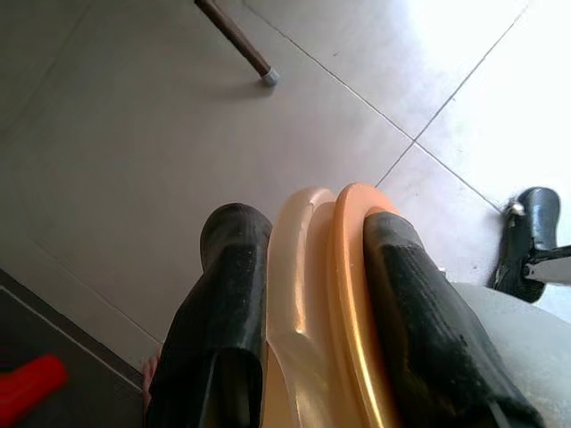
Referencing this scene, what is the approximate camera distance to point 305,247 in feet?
0.255

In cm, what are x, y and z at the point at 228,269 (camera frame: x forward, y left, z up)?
(6.4, 1.1, -1.0)

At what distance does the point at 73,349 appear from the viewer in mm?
704

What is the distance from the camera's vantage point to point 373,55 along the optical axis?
60.5 centimetres

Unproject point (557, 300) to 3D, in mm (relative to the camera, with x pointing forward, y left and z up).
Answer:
(651, -480, -159)

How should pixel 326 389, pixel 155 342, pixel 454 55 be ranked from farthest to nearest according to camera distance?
pixel 155 342 > pixel 454 55 > pixel 326 389

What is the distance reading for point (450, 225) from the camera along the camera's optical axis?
24.96 inches

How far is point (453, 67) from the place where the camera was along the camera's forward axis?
0.604 metres

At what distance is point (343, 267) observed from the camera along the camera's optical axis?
0.069 m

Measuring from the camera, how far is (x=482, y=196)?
2.059 feet

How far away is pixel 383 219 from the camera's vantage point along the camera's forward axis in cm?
8.4

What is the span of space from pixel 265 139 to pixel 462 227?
37.8cm

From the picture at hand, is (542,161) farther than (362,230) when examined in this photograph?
Yes

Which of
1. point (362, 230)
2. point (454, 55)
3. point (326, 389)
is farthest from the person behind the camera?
point (454, 55)

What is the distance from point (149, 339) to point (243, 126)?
1.471ft

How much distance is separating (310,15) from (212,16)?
0.183 metres

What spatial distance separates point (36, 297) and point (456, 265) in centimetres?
81.4

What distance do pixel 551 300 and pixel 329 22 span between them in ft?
2.064

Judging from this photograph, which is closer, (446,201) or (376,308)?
(376,308)

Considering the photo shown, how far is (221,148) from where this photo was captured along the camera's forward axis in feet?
2.084

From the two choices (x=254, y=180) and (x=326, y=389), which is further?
(x=254, y=180)

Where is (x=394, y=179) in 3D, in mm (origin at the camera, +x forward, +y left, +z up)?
(628, -180, 58)

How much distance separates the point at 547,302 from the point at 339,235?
75.3 centimetres
